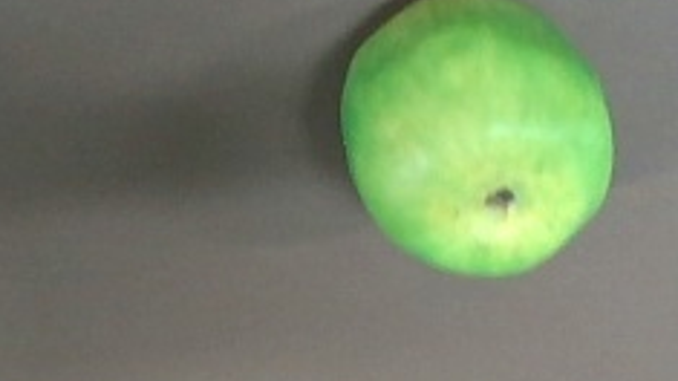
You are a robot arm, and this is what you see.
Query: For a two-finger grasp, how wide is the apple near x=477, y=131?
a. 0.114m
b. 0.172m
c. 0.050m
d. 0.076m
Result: d
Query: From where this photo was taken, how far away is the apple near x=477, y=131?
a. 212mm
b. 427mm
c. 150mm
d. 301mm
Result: d
